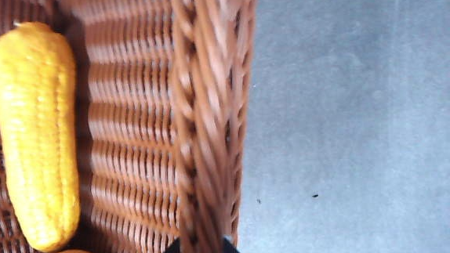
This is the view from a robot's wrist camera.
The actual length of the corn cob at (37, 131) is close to 13 cm.
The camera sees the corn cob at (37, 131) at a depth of 19 cm.
